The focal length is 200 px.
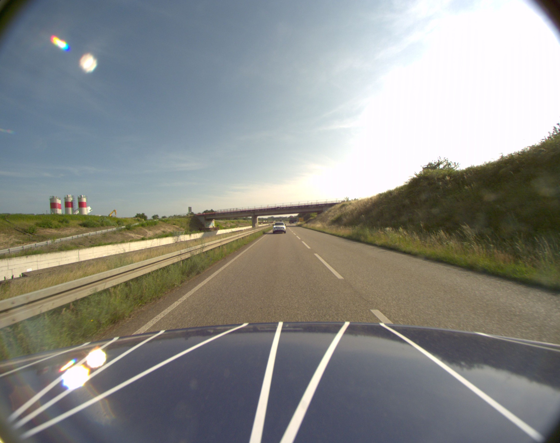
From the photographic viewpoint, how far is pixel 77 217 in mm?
55552

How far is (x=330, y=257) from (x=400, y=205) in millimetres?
14406

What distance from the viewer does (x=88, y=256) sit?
31.6 metres

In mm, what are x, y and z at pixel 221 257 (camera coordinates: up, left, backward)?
(-1477, 2624, -8591)

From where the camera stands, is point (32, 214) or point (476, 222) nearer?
point (476, 222)

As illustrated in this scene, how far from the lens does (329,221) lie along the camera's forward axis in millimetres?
42250

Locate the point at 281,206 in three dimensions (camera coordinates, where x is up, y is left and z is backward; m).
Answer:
(6.80, -0.06, -75.70)

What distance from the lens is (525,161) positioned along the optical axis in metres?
11.4

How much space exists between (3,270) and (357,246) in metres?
37.4

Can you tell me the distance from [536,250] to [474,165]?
1098cm

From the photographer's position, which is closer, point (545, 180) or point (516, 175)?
point (545, 180)

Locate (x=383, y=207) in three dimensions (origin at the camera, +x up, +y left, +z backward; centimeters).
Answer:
(208, -1286, -2478)

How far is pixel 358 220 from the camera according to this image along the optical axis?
26.7 meters

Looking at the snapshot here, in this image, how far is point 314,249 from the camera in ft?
38.5

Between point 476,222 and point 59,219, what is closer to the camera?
point 476,222

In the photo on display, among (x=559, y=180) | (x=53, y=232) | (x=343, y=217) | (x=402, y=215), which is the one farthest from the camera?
(x=53, y=232)

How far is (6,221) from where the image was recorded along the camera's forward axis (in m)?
39.5

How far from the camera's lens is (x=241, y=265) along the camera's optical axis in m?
7.78

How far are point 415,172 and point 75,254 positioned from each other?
5472 centimetres

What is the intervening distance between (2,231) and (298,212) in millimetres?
71003

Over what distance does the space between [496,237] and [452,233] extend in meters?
1.99

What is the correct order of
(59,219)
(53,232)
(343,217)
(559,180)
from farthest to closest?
(59,219) → (53,232) → (343,217) → (559,180)

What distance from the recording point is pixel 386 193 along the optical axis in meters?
29.1
